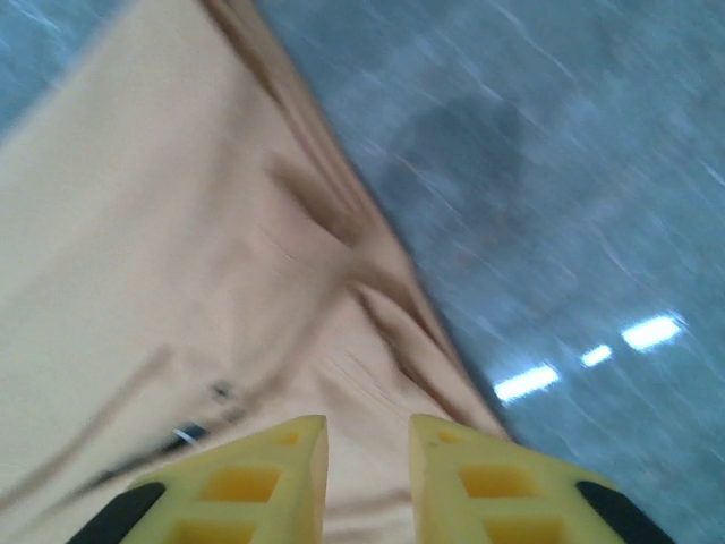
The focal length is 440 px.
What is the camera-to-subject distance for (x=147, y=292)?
0.511 ft

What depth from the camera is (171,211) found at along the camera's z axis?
145mm

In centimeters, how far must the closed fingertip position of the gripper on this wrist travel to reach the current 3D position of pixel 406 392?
5.3

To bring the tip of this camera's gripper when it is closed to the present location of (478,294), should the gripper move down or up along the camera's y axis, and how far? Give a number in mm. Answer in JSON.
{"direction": "up", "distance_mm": 27}

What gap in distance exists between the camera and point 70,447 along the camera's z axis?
0.606 ft

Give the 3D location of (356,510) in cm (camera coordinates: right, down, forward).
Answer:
(-0.4, 9.0, 16.3)

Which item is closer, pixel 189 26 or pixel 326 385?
pixel 189 26

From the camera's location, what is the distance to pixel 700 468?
0.13m

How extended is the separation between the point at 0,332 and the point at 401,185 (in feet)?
0.56

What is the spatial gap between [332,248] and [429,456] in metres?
0.08

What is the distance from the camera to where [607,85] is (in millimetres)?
111

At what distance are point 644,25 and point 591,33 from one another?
1.2cm

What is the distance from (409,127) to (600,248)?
0.206 ft

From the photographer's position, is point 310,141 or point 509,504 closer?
point 509,504

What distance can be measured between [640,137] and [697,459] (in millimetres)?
97

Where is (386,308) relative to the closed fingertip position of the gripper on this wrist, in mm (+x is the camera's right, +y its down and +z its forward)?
(6, -22, 46)

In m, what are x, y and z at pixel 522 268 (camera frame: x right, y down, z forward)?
(0.045, 0.000, 0.127)

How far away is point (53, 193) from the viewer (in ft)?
0.50

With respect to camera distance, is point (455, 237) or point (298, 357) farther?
point (298, 357)

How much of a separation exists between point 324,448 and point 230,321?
80 mm

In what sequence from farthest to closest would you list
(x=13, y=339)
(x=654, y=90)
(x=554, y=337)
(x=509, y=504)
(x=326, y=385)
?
(x=13, y=339), (x=326, y=385), (x=554, y=337), (x=654, y=90), (x=509, y=504)

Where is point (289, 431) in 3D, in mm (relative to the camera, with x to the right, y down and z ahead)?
(-14, 30, 82)

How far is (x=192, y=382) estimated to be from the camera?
6.40 inches

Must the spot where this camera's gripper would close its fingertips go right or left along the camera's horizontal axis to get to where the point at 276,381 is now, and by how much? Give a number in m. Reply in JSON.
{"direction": "left", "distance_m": 0.032}

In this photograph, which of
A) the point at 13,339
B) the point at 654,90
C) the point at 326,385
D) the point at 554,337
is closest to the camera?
the point at 654,90

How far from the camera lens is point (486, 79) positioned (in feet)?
0.38

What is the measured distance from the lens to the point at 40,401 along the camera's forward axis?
0.594ft
